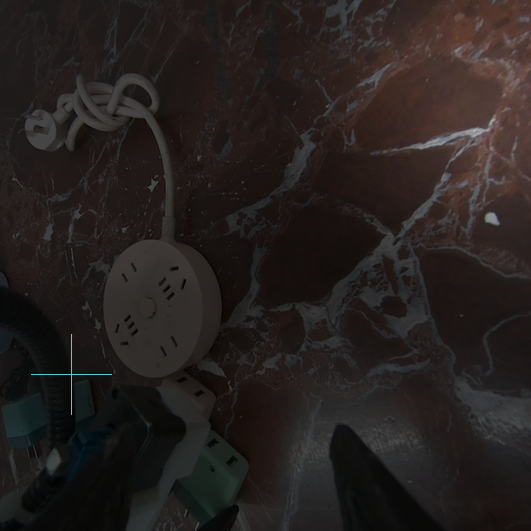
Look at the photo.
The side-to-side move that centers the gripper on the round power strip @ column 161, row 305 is 1.9 inches left.
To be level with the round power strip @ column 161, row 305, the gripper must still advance 5.1 inches.
